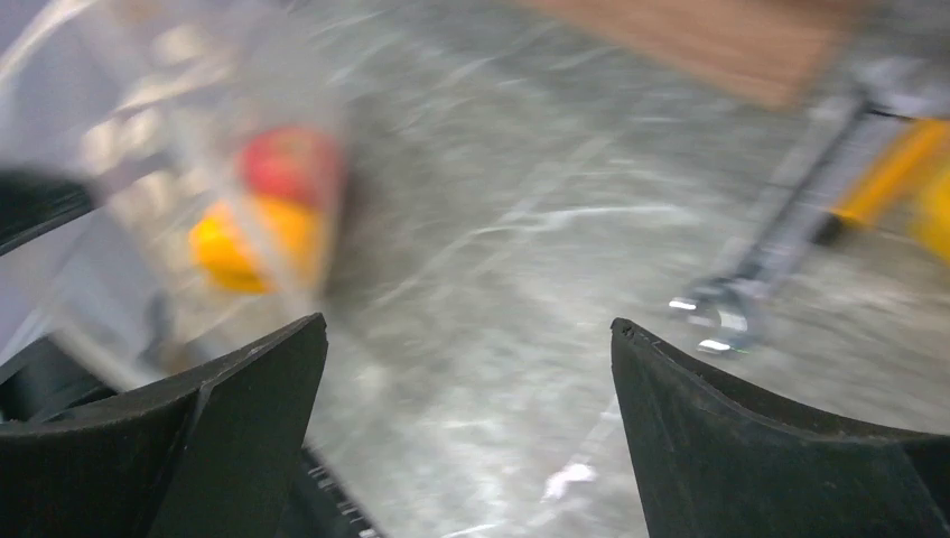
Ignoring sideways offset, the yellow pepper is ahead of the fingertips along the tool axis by 13.9 cm.
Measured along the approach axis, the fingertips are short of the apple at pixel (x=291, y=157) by 22.4 cm.
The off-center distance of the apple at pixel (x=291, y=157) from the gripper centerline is 14.4 cm left.
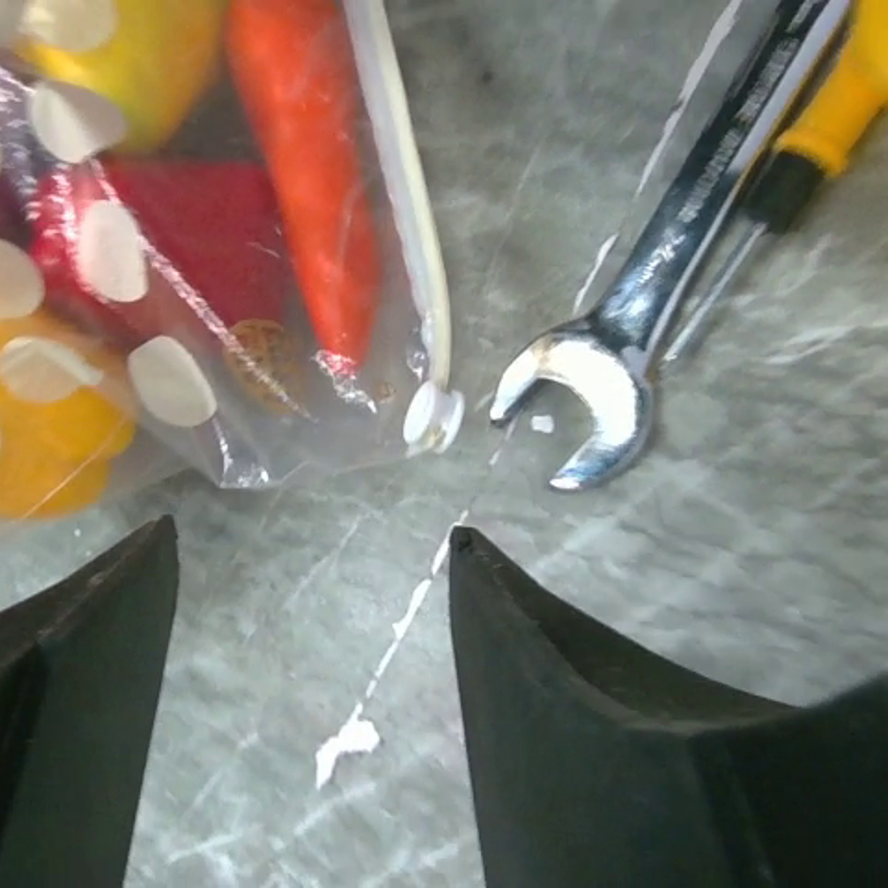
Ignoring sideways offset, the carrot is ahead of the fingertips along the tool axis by 18.0 cm.
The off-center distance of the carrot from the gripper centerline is 1.1 cm left.
